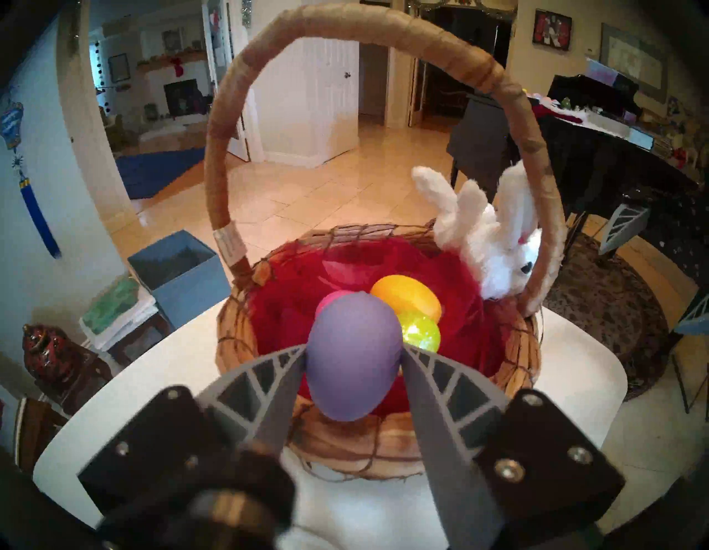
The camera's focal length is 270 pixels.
When you look at this picture and think about how far things are from the camera, which would you say is nearer, the arched handle or the basket?
the arched handle
How far is the egg @ [355, 340] from where the picture was taken?
about 11.1 cm
Edge to edge, how wide is the egg @ [355, 340]?
about 4.2 cm
